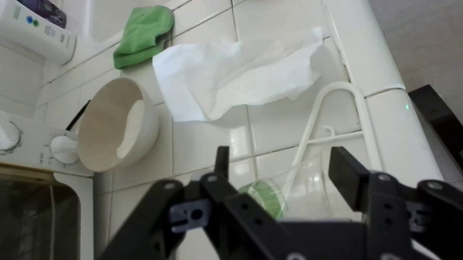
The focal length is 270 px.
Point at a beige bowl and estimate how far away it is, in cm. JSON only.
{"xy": [102, 130], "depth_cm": 36.8}
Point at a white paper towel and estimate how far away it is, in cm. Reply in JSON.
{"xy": [214, 77], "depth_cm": 32.8}
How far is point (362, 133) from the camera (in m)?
0.246
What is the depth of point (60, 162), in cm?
33.7
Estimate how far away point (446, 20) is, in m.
1.104
